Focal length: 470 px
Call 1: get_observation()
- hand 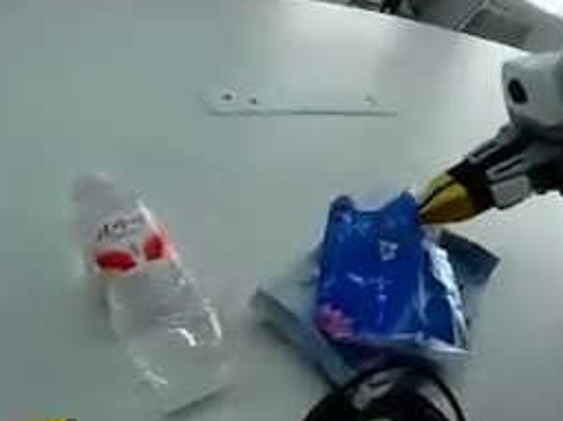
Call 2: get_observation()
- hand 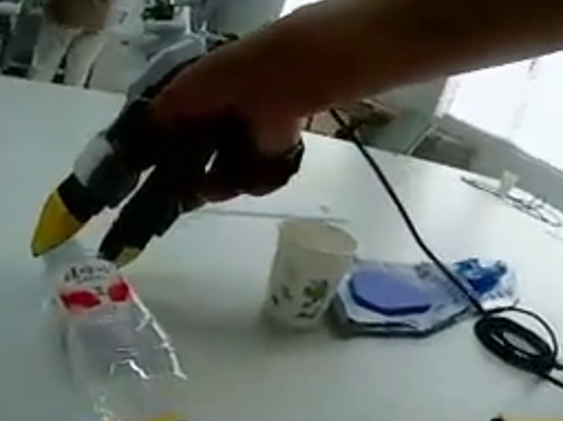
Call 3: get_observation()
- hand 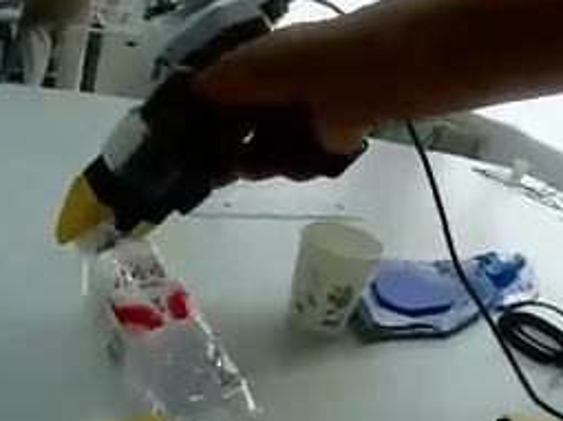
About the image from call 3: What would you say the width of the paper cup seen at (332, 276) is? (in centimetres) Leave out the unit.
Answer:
5.8
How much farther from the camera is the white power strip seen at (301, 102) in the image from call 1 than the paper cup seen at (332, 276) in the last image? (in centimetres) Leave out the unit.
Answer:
24.0
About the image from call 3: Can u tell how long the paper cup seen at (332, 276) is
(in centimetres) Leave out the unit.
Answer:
10.0
